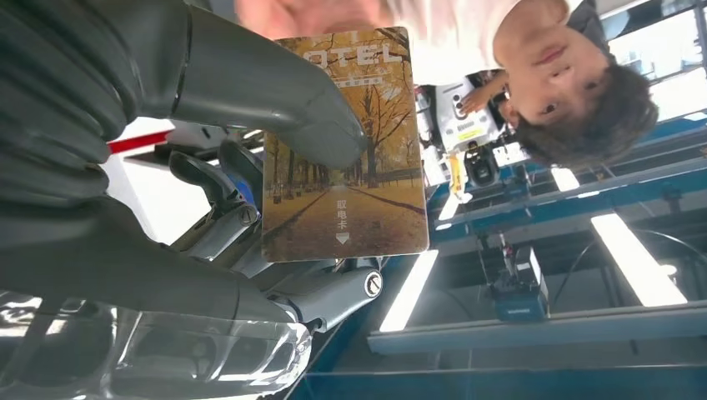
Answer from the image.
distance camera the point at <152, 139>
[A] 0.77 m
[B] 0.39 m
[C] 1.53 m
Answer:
[C]
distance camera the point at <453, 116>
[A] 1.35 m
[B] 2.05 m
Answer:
[B]
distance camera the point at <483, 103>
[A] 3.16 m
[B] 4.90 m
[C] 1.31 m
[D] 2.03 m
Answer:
[D]
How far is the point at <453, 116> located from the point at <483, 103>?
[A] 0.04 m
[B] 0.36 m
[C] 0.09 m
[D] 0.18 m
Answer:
[D]
